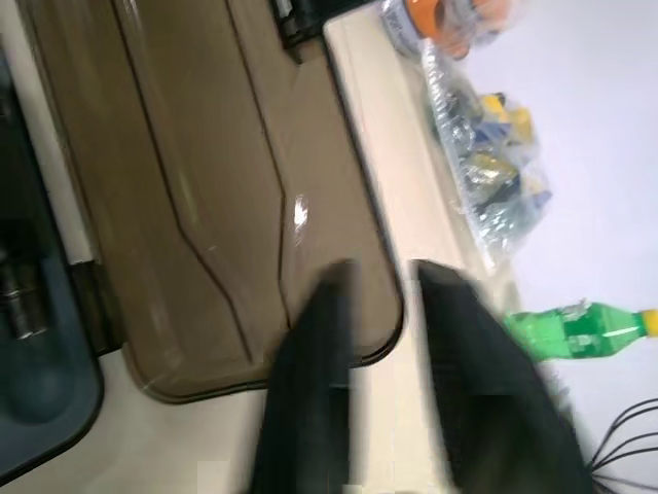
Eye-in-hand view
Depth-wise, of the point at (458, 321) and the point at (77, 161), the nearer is the point at (458, 321).
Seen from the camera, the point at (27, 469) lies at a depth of 11.0cm.
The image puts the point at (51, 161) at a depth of 13.8cm.
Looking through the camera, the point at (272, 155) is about 15.5cm away.
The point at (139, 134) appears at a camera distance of 14.6cm.
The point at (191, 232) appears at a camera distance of 14.7cm.
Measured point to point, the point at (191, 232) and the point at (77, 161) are 4.5cm apart.
